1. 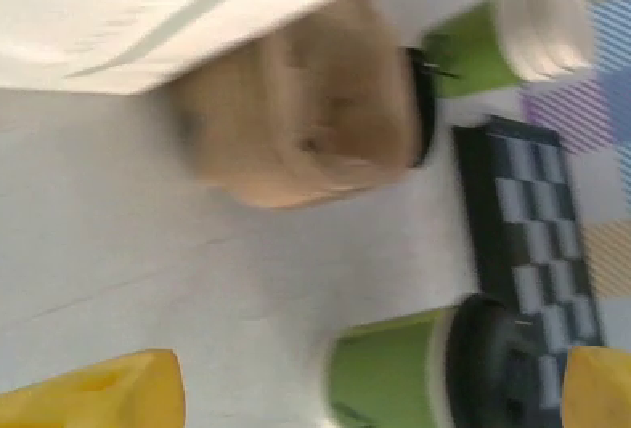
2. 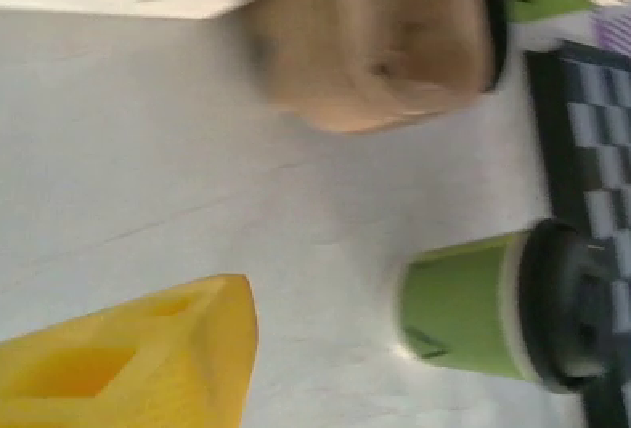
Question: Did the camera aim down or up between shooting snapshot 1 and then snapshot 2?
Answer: Down

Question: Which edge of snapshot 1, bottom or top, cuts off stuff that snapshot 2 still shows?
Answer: Bottom

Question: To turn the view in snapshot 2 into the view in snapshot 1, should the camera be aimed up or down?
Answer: Up

